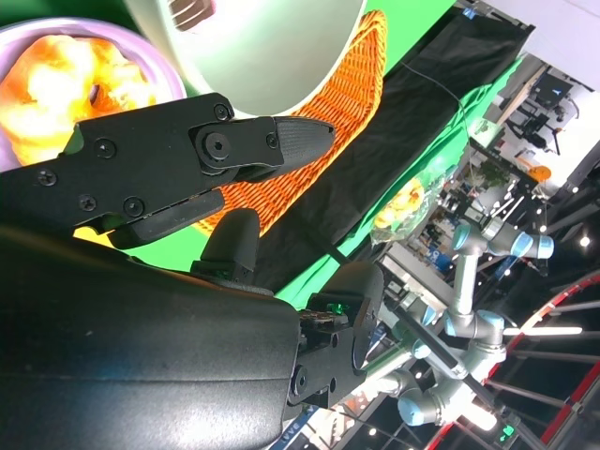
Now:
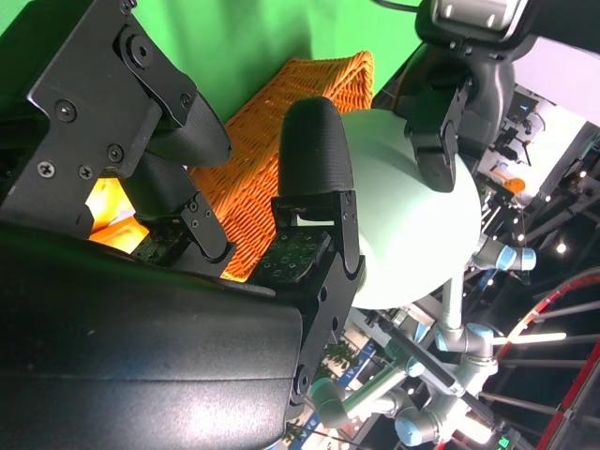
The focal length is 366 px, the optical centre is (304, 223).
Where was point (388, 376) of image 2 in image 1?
[393, 356]
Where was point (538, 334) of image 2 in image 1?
[553, 327]
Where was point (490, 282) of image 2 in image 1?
[507, 272]
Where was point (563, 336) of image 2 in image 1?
[579, 330]
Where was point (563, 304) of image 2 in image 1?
[582, 298]
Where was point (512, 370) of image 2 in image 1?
[522, 361]
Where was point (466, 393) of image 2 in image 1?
[469, 377]
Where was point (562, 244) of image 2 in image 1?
[585, 237]
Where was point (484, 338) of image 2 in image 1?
[494, 326]
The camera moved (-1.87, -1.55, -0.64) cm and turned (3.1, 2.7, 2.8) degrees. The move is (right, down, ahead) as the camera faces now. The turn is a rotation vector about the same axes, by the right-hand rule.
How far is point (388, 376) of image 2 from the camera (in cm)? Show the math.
In image 1: (393, 356)
Lens distortion: small
Without the rotation = (393, 356) rotated by (-3.1, -2.7, -2.8) degrees = (384, 373)
Parallax in x = 384 - 388 = -4 px, too small to triangulate
Depth ≈ 137.8 cm
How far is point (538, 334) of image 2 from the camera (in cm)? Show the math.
In image 1: (553, 327)
Lens distortion: small
Without the rotation = (553, 327) rotated by (-3.1, -2.7, -2.8) degrees = (537, 333)
Parallax in x = 537 - 538 = -1 px, too small to triangulate
Depth ≈ 486.7 cm
